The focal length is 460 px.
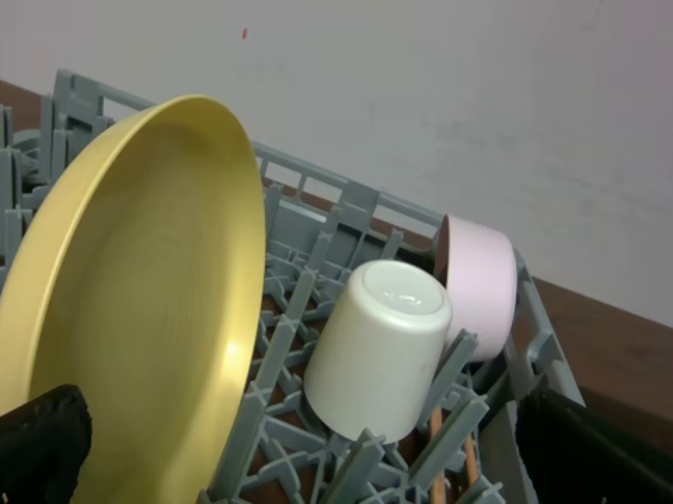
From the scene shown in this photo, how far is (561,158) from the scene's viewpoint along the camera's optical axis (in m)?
0.56

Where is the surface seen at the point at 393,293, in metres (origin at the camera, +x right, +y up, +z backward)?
(0.028, -0.021, -0.235)

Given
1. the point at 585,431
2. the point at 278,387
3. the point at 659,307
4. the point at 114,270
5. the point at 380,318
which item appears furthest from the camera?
the point at 659,307

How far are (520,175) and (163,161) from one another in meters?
0.51

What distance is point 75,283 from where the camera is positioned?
0.467 ft

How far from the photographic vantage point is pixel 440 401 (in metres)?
0.31

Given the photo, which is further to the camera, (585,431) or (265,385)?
(265,385)

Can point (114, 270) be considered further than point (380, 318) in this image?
No

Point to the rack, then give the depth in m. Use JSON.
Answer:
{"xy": [310, 240], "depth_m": 0.446}

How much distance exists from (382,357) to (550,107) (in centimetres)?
43.9

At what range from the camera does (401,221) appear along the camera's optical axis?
628mm

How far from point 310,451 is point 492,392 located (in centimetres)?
14.5

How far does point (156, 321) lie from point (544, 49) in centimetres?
50.9

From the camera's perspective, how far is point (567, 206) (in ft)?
1.94

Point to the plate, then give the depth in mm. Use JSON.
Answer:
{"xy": [128, 308], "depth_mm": 179}

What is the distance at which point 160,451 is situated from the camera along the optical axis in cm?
21.6

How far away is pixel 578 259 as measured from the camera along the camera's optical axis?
0.62 metres

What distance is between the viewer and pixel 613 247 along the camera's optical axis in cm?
60.8

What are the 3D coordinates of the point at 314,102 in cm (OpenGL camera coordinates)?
(-2.8, 18.4, -56.2)
